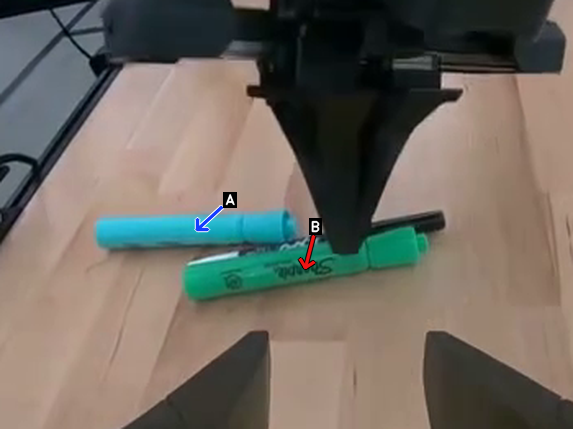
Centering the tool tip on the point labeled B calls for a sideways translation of 9 millimeters to the left.
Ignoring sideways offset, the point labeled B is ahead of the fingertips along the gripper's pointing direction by 148 millimeters.
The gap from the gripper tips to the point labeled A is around 200 millimeters.
